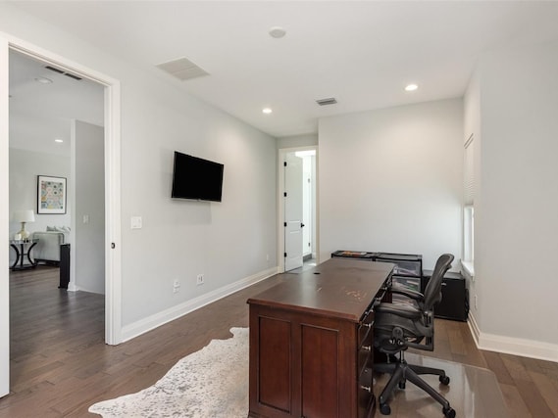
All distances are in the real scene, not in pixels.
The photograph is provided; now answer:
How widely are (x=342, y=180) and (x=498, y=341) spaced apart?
2659 millimetres

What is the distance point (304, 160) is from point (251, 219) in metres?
3.09

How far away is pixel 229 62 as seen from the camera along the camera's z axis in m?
2.86

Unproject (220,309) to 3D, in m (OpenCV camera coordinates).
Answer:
(-0.74, 1.28, 3.71)

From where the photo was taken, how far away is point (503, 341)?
261cm

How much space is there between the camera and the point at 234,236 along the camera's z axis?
15.1 feet

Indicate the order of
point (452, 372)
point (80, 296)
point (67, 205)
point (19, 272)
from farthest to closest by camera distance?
1. point (67, 205)
2. point (19, 272)
3. point (80, 296)
4. point (452, 372)

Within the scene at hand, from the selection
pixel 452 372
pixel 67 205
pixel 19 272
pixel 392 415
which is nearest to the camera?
pixel 392 415

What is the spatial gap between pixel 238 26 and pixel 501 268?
3.08 m

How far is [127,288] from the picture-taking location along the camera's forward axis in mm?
2878

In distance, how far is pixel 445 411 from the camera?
1775 millimetres

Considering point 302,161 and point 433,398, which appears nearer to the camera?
point 433,398

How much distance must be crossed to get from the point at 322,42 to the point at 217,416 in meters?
2.90

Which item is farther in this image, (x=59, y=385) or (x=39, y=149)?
(x=39, y=149)

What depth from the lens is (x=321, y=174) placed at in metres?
4.59

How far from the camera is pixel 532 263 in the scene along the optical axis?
8.29ft

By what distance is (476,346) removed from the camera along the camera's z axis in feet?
8.92

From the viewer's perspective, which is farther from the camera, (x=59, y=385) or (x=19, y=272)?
(x=19, y=272)

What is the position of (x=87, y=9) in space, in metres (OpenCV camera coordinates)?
(-1.38, -1.45, 2.13)

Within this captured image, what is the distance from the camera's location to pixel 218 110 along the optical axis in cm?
422

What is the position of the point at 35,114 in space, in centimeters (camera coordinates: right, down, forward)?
(-366, -143, 445)

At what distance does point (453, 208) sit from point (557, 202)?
1.40 metres

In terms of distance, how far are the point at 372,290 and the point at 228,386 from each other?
124cm
